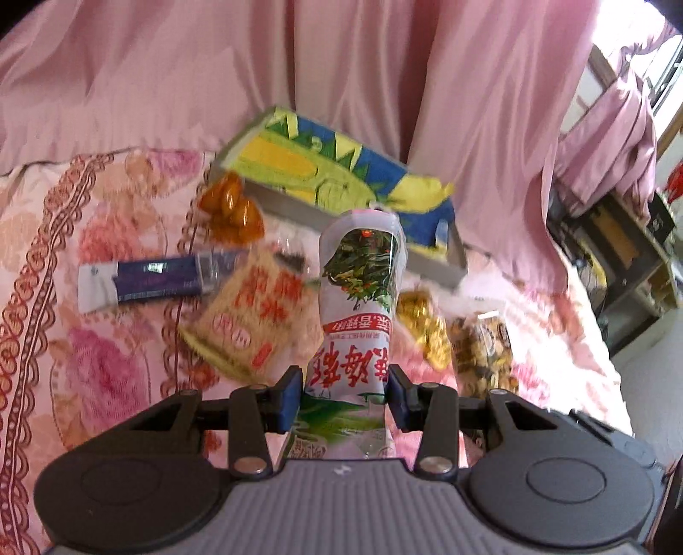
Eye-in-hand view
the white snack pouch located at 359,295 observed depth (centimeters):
15.0
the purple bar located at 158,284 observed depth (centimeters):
23.7
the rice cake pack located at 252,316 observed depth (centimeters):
25.1
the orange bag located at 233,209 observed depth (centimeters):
30.1
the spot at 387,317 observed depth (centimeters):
14.6
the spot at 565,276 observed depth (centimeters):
51.0
